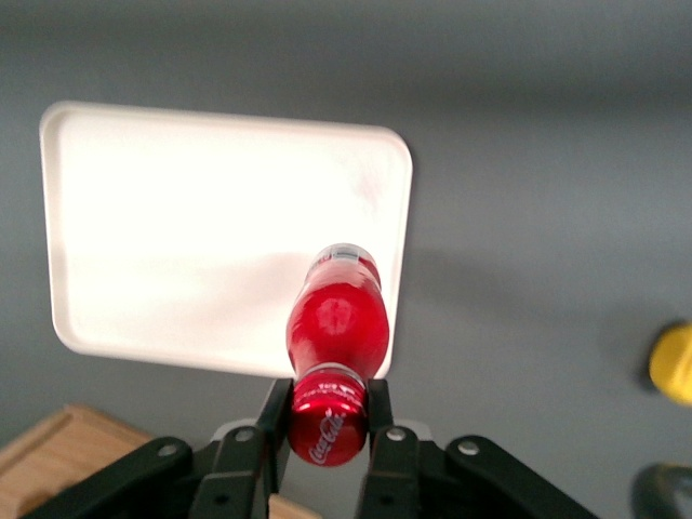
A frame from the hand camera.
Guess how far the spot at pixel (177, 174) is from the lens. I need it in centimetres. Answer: About 42.7 cm.
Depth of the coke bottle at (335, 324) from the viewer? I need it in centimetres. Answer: About 17.9 cm.
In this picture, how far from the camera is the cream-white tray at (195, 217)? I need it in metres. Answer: About 0.435 m.
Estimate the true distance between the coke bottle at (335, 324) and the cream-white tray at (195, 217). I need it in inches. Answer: About 12.2 in.
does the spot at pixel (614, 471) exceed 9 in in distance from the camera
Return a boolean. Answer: True
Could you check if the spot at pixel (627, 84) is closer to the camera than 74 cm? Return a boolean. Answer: True
